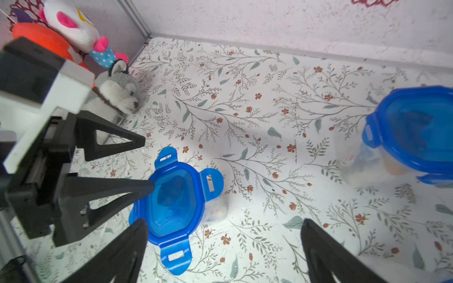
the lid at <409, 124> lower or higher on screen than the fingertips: Higher.
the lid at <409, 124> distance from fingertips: 217 millimetres.
